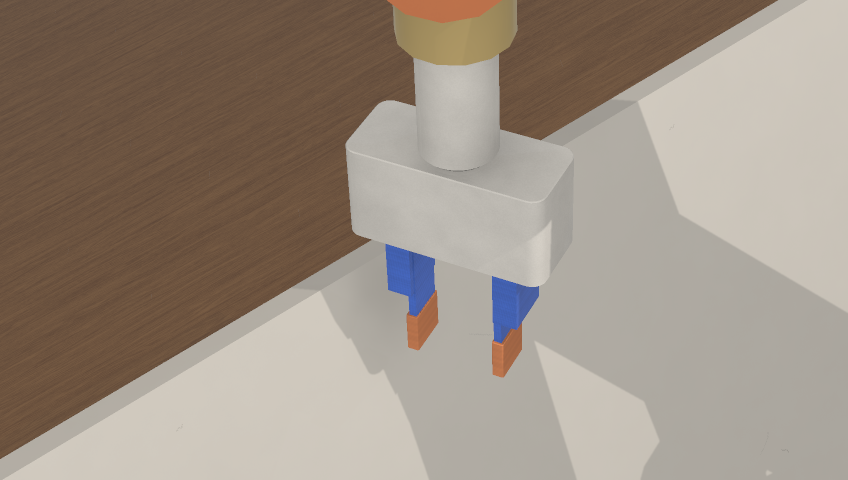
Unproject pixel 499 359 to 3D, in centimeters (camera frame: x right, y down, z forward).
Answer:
(4.2, 6.7, 110.2)

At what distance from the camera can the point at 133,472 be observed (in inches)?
42.15

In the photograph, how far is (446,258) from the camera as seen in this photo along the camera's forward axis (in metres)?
1.05

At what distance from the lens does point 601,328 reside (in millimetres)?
1257

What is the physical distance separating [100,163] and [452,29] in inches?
105.39

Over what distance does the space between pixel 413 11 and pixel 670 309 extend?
1.425ft

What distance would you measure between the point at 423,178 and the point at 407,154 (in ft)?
0.06

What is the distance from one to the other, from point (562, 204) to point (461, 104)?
0.08 m

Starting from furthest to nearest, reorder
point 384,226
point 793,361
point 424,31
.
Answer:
1. point 793,361
2. point 384,226
3. point 424,31

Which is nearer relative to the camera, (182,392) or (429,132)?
(429,132)

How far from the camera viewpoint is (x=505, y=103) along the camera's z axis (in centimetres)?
332.9

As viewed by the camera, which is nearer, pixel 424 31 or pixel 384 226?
pixel 424 31

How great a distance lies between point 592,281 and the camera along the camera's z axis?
1.24m

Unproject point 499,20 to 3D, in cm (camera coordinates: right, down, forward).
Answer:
(3.7, -10.7, 95.6)

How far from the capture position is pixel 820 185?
135.0cm

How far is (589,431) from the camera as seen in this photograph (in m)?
1.27

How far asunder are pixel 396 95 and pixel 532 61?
248mm

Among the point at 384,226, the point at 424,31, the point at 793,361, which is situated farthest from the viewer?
the point at 793,361

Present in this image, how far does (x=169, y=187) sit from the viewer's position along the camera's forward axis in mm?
3383

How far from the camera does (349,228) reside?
3065mm

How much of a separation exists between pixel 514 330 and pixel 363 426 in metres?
0.12

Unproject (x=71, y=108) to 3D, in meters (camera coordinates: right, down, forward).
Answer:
(-0.691, -0.258, 3.839)

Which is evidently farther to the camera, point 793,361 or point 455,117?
point 793,361
